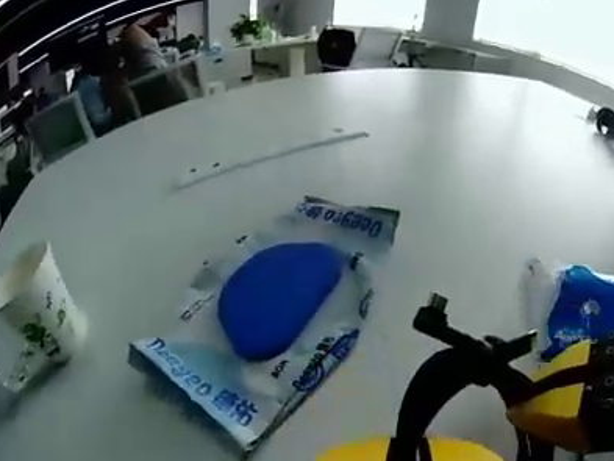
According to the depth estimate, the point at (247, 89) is 883 mm from the camera.
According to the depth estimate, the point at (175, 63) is 1500 mm from the camera.
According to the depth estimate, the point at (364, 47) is 2152 mm from the camera.
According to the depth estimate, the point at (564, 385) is 99 mm from the camera.
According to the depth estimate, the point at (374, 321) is 215 mm from the camera.
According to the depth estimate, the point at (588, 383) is 82 mm from the camera.
